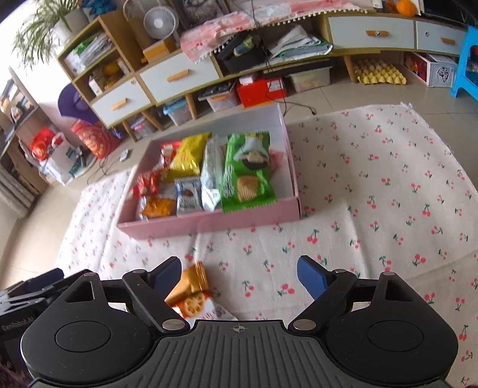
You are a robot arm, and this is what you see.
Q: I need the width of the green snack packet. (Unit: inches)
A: approx. 1.9 inches
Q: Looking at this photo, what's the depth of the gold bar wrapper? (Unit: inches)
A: approx. 9.3 inches
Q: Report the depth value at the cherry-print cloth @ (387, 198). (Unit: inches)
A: approx. 9.1 inches
